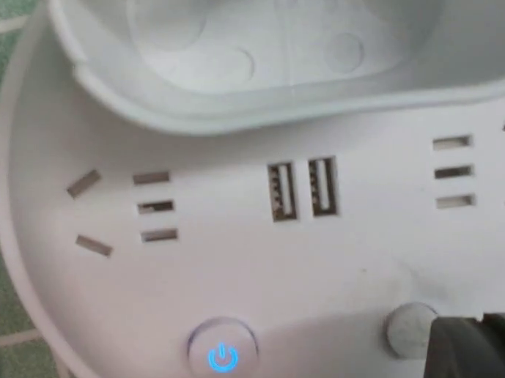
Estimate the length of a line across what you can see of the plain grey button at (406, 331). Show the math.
True size ≈ 1.3 cm
Edges: (399, 357), (416, 302)
Size in the image = sqrt((416 - 399)^2 + (357 - 302)^2) = 58 px
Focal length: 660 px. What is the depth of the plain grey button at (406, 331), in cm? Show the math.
Distance from the camera = focal length * true size / size in the image = 660 * 1.3 / 58 = 14.8 cm
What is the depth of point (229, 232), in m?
0.14
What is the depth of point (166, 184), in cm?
14.1
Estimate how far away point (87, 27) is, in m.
0.10
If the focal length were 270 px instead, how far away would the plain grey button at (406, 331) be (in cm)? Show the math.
Distance from the camera = focal length * true size / size in the image = 270 * 1.3 / 58 = 6.1 cm
